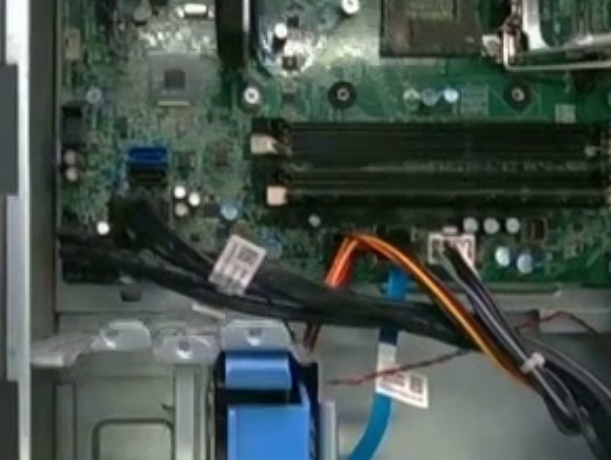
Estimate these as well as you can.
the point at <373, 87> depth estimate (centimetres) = 36.4
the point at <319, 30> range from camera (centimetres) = 36.3
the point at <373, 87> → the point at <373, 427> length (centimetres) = 14.6
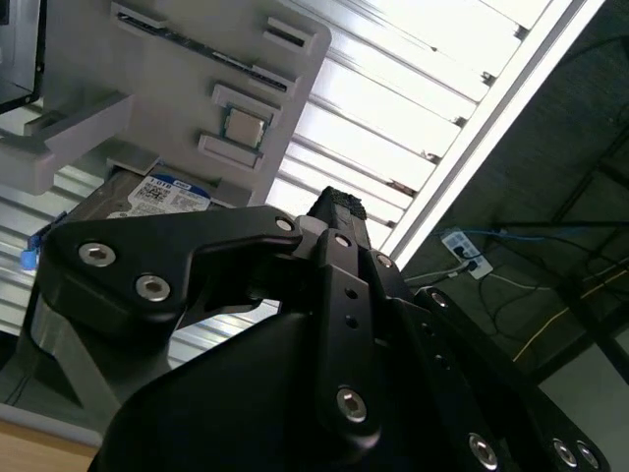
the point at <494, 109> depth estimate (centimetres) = 34.2
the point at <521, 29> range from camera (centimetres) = 30.9
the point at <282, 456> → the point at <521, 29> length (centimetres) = 36.1
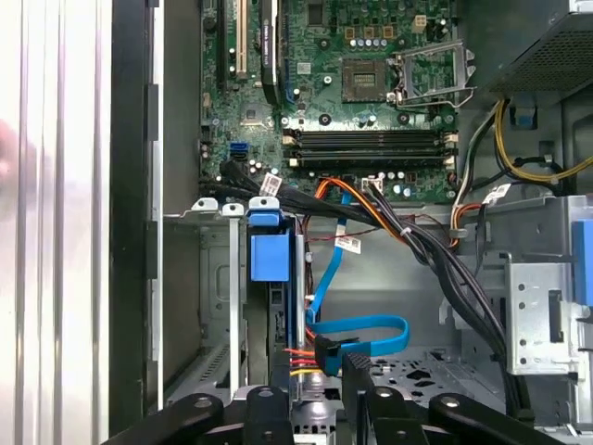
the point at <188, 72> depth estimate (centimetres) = 29.7
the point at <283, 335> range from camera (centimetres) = 21.3
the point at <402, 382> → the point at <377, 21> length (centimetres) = 32.9
